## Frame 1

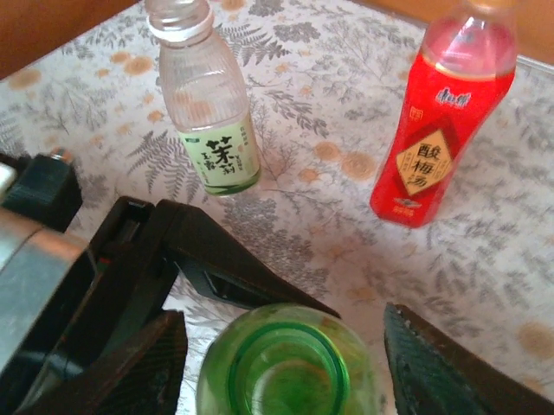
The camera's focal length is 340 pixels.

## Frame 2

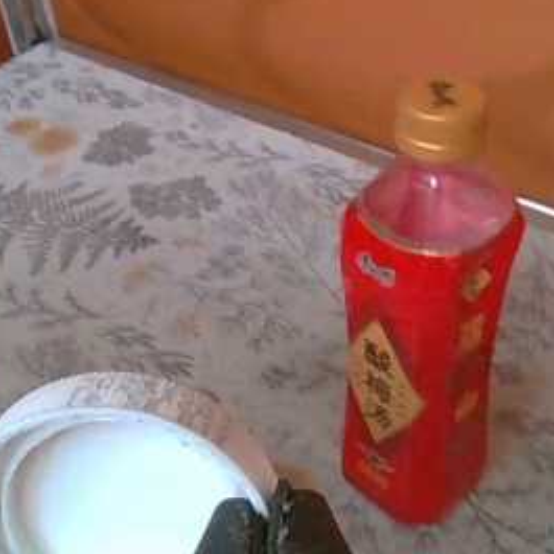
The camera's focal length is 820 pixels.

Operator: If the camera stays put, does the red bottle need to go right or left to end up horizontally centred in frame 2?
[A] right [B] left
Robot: B
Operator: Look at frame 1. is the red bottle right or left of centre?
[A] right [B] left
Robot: A
